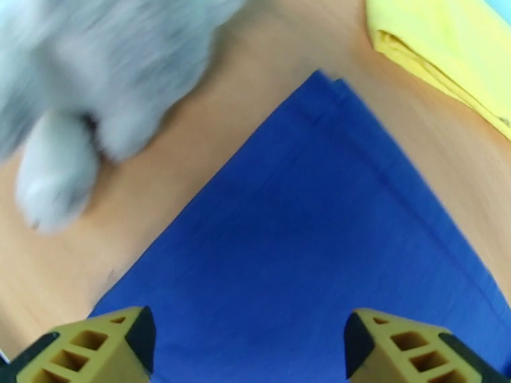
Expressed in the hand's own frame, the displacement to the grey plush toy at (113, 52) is 57 mm left, 90 mm up and 47 mm forward.
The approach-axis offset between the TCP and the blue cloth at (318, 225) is 83 mm.
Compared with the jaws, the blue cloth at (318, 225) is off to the right.
